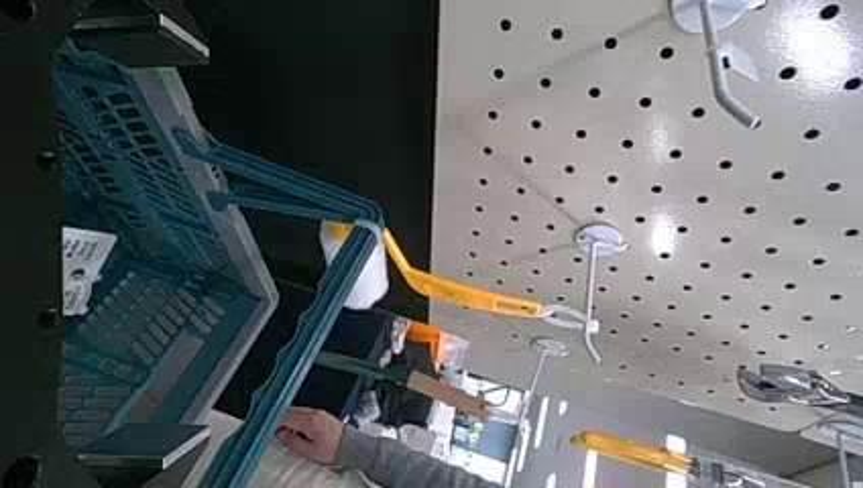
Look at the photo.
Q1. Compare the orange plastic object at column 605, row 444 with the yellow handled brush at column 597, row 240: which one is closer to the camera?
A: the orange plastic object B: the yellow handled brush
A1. B

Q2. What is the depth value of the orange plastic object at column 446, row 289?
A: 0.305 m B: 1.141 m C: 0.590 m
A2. A

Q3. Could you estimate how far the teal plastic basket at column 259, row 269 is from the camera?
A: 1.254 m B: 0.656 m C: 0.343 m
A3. C

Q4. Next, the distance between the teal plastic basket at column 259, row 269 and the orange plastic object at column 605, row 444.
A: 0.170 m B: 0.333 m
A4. B

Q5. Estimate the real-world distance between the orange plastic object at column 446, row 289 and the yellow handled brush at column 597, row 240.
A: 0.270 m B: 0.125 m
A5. B

